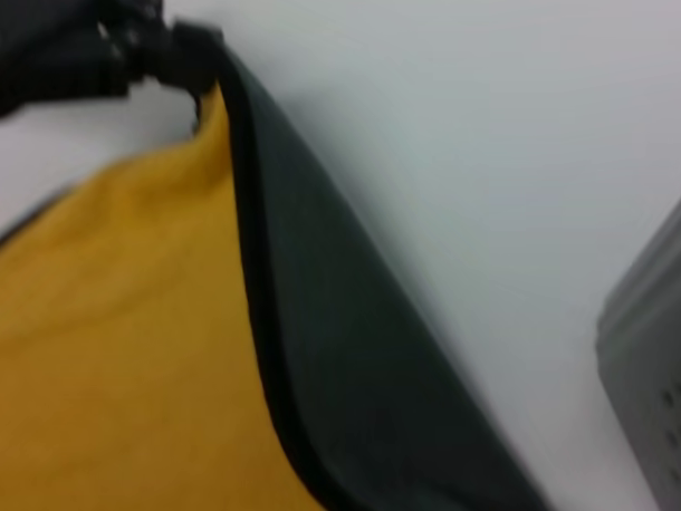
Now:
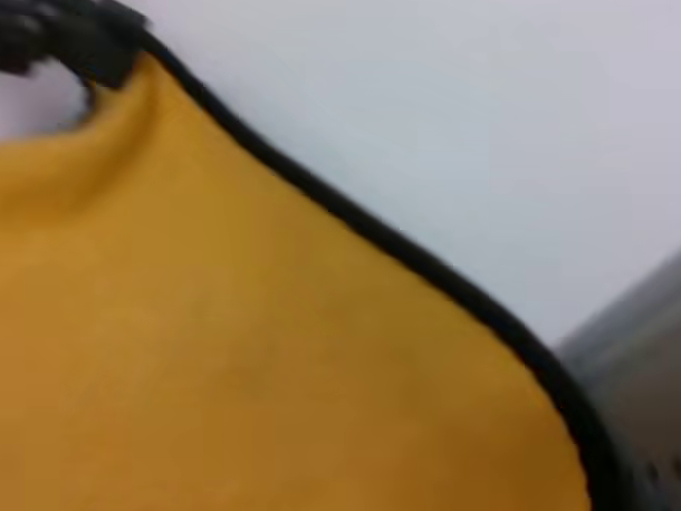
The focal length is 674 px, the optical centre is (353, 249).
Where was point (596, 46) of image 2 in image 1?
out of view
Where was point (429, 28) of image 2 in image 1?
out of view
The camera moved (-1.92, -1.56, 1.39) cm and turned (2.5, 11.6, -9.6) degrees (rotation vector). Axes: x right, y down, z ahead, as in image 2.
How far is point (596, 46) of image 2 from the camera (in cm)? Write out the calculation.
Match in image 1: out of view, so can't triangulate
Depth by eye: about 23.5 cm
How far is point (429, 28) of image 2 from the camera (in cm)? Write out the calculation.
Match in image 1: out of view, so can't triangulate
Depth by eye: about 24.5 cm
